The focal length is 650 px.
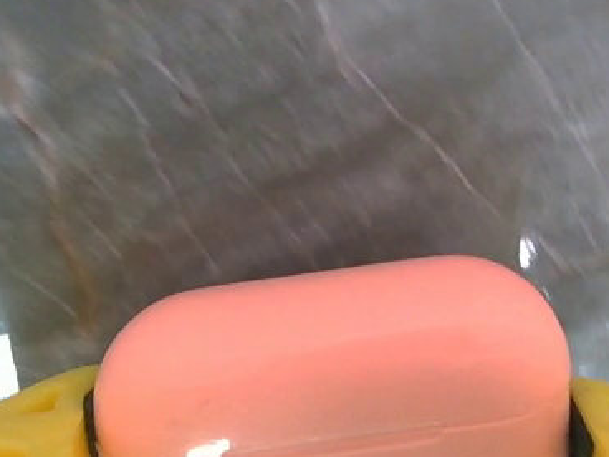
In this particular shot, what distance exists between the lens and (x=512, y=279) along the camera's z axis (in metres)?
0.078

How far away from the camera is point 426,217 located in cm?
9.1

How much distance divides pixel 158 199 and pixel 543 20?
5.5 cm

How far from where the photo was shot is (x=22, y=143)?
0.265ft

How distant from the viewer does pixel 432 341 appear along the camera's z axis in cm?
7.2

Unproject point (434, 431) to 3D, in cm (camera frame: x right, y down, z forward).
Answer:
(1.4, 2.2, 7.3)

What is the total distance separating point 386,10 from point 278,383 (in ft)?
0.150

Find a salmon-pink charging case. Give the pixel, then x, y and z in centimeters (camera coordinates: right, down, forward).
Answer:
[333,406], at (0.3, 1.9, 7.2)

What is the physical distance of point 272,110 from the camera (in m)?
0.082

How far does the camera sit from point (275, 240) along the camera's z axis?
9.1 cm

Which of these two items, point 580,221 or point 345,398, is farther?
point 580,221

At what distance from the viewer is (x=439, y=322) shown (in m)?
0.073

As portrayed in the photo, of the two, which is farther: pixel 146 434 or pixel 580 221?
pixel 580 221

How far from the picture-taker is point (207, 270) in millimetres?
92

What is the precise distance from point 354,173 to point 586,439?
0.043 meters

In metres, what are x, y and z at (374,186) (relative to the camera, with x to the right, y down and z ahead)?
(0.010, -0.006, 0.088)
